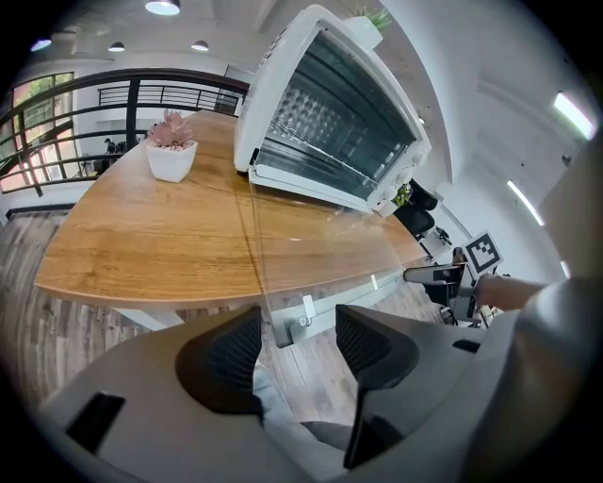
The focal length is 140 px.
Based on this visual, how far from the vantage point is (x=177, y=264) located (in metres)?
0.095

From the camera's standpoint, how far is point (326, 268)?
0.174 meters

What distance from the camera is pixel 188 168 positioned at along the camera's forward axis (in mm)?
159

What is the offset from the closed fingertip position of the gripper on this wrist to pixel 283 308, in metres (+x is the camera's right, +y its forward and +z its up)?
(-0.023, 0.016, -0.013)

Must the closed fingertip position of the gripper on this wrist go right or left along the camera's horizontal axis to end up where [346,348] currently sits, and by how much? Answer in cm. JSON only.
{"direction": "right", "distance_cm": 2.2}

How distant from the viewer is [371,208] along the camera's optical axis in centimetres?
39.8

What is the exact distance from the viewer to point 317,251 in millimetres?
187

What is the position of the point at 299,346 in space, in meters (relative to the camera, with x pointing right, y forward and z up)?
(-0.002, 0.742, -0.656)

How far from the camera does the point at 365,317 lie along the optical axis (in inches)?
2.71

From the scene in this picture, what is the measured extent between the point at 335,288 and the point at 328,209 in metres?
0.177

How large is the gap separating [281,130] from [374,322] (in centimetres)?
47.7

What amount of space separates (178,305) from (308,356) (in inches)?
36.69

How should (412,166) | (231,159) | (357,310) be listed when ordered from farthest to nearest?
(412,166) → (231,159) → (357,310)

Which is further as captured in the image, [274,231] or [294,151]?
[294,151]

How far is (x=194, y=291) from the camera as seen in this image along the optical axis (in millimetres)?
91

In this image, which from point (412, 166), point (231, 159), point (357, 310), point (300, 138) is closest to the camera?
point (357, 310)

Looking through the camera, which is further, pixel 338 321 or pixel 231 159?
pixel 231 159

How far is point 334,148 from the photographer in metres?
0.448

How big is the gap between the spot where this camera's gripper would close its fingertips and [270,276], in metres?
0.045

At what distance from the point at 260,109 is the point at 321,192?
17.5cm

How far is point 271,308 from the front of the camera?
0.118 m

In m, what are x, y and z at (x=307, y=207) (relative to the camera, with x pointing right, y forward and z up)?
(0.015, 0.255, 0.057)

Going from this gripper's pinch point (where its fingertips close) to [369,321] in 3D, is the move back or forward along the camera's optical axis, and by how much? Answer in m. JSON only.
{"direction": "back", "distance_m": 0.046}

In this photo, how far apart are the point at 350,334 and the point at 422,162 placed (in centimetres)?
43.8

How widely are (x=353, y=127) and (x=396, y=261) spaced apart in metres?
0.429

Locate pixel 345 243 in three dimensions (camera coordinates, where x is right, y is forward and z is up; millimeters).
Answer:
(77, 233, -9)

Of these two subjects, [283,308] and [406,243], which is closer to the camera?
[283,308]
